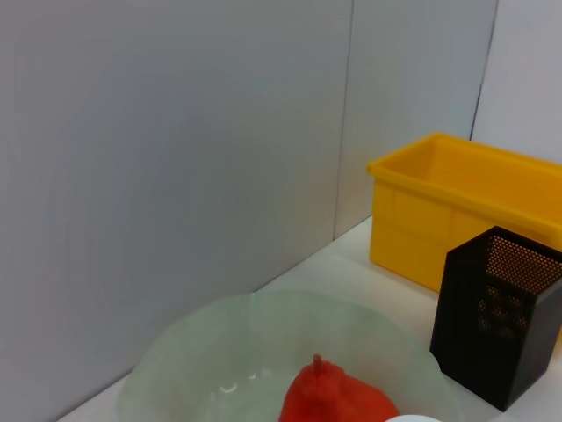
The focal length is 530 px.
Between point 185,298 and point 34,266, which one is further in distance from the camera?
point 185,298

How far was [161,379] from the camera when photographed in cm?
37.8

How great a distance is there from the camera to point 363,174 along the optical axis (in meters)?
0.635

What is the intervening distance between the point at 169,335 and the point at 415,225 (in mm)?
261

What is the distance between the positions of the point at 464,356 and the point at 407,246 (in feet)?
0.474

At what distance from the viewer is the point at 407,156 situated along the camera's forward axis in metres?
0.567

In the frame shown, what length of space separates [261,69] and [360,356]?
24.4 cm

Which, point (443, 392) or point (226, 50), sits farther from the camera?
point (226, 50)

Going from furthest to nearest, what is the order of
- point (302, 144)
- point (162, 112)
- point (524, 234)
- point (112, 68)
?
point (302, 144)
point (524, 234)
point (162, 112)
point (112, 68)

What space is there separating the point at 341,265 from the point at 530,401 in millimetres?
226

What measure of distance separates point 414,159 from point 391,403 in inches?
11.77

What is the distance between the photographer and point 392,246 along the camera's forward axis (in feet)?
1.821

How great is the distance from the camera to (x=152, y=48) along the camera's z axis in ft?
1.162

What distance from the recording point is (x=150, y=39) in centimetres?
35.1

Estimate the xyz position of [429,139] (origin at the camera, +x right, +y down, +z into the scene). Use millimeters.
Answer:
(172, -82, 598)

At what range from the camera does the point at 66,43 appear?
1.013 feet

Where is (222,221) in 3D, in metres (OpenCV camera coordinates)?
(-0.046, 0.007, 0.464)

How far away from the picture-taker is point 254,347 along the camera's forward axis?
432 mm

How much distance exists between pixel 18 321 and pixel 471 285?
312mm

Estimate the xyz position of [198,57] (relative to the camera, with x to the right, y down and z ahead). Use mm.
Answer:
(-55, -112, 386)

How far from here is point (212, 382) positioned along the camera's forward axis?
1.351ft

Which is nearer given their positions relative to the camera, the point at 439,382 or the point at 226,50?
the point at 439,382

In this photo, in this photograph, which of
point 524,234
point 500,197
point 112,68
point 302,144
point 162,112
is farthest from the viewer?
point 500,197
